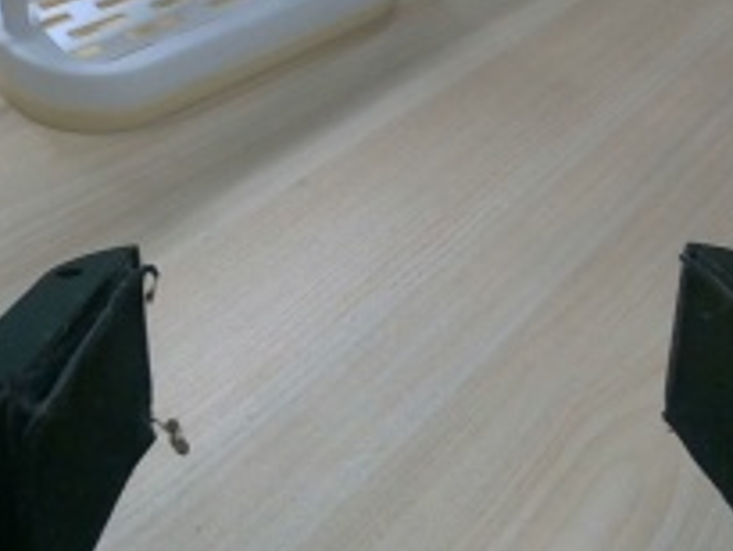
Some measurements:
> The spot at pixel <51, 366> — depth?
Along the camera's viewing axis, the spot at pixel <51, 366> is 2.8 inches out.
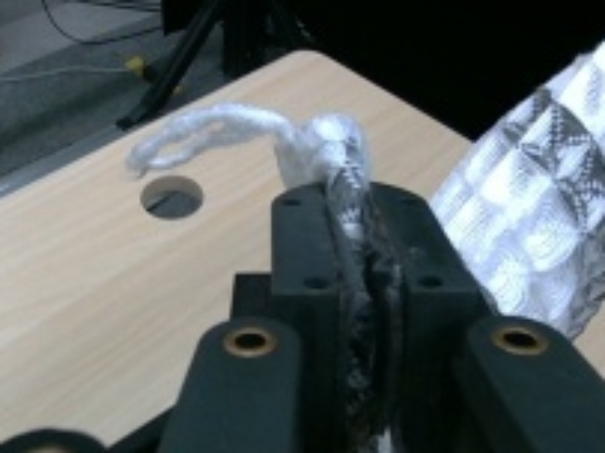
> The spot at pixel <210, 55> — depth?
Along the camera's viewing axis, the spot at pixel <210, 55> is 65.6 inches out.
